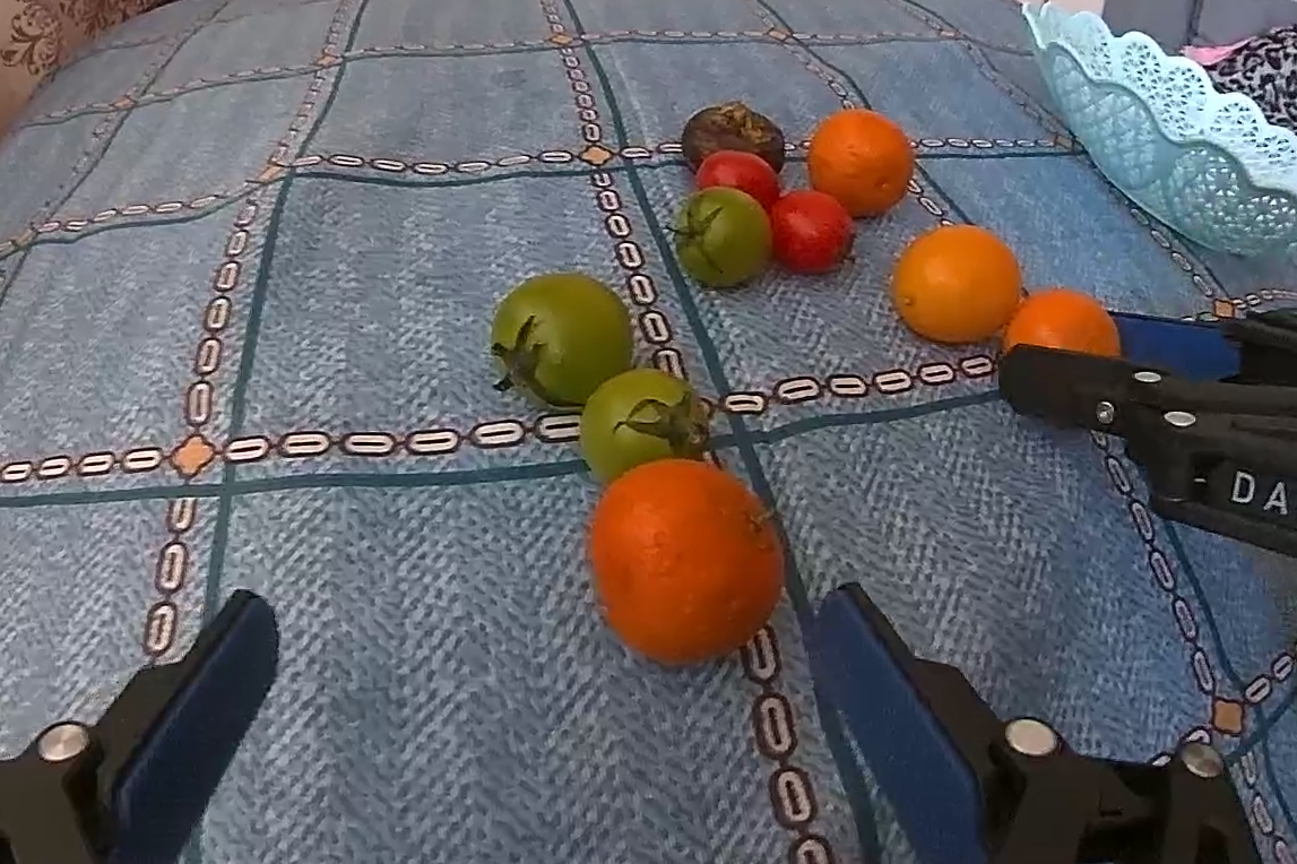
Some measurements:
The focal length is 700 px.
Ignore everything else; how wide is the green fruit located at [562, 338] in centimetres? Roughly is fine. 3 cm.
What's the spatial distance between the green tomato located at [725, 235] and the dark brown fruit located at [719, 129] in centimetres? Roughly is fine. 7 cm.
What's the camera's distance to the green fruit located at [562, 338] in centimetres? Roughly is fine. 16 cm.
Now determine: the green tomato located at [725, 235] or the dark brown fruit located at [719, 129], which is farther from the camera? The dark brown fruit.
